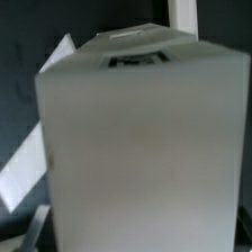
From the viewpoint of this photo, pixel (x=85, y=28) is 192 mm away.
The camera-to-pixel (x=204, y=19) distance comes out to 194 mm.
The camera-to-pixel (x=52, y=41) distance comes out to 192 mm.
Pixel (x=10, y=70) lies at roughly 193 mm from the camera.
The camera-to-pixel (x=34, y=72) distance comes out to 195 mm.
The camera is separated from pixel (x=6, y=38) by 188 mm.
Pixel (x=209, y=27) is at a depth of 195 mm.
